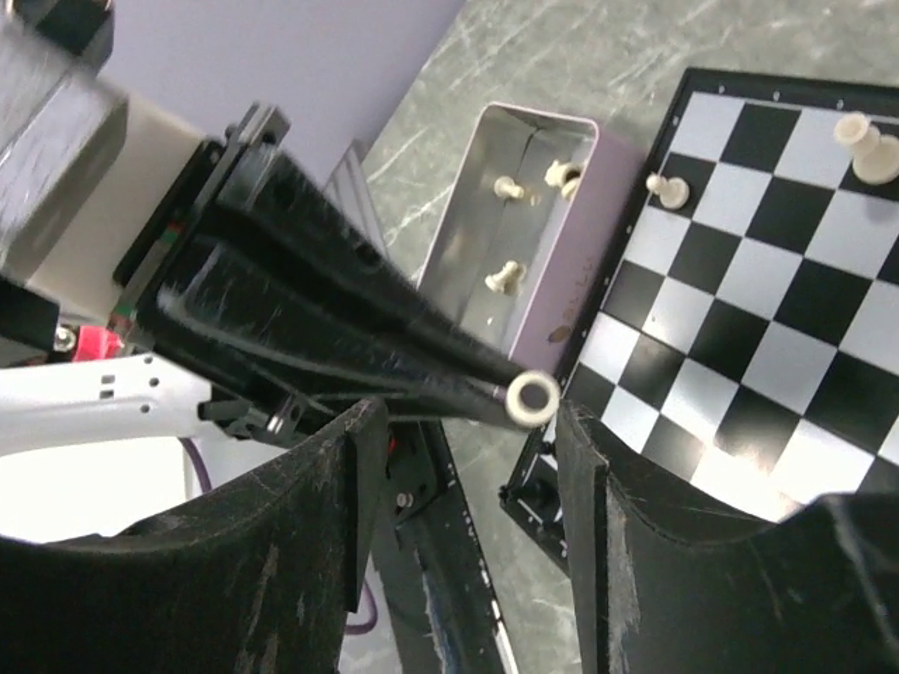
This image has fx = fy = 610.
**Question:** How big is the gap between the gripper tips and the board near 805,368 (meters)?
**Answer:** 0.181 m

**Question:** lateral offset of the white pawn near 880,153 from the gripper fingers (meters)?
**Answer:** 0.158 m to the right

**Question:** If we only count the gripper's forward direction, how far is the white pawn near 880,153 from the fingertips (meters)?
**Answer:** 0.128 m

